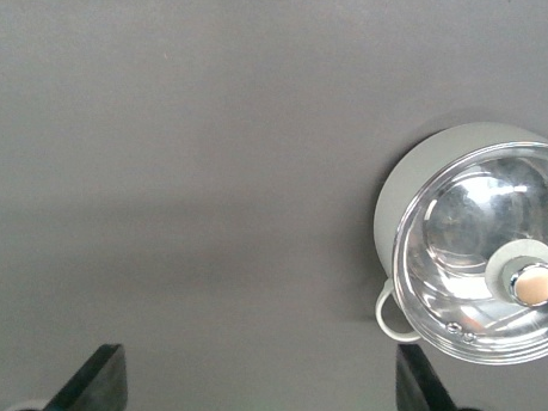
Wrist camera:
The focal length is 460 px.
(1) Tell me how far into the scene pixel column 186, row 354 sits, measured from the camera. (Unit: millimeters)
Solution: ~674mm.
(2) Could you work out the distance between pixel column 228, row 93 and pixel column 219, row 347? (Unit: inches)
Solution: ~14.0in.
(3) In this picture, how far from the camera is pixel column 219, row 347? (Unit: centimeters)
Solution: ~66.8cm.
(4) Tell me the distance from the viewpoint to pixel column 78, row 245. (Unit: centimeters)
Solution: ~63.1cm.
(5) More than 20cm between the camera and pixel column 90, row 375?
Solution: No.
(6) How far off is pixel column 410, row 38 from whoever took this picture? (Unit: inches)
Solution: ~20.9in.
